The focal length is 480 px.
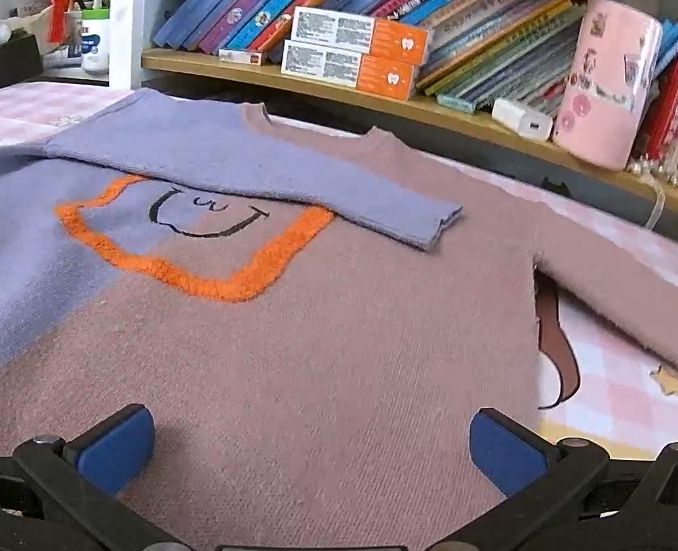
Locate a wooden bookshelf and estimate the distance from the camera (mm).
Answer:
[435, 116], 472 mm

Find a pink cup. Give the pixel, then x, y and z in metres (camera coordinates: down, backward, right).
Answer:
(608, 82), at (-0.181, -0.384, 0.255)

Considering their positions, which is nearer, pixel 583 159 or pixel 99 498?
pixel 99 498

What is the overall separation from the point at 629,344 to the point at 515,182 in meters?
0.23

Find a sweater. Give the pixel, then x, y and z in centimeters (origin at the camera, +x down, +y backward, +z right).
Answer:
(300, 345), at (2.8, -19.3, -1.5)

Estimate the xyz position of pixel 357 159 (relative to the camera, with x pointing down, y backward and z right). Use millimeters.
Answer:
(-91, -380, 15)

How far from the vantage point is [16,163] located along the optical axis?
0.967 feet

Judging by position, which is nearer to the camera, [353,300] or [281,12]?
[353,300]

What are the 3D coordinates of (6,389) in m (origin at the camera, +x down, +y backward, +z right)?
(0.038, -0.134, -0.112)

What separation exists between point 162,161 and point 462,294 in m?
0.22

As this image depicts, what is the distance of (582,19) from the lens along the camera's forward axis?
427mm

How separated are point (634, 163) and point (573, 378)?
1.102 ft

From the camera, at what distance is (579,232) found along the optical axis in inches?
12.98

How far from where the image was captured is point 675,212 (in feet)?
1.42

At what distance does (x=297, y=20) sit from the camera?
0.47 meters

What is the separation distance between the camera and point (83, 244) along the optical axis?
0.710 feet

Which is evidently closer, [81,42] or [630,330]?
[630,330]

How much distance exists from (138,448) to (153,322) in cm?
7.9

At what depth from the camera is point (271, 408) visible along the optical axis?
0.16 m

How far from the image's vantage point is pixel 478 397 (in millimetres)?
185
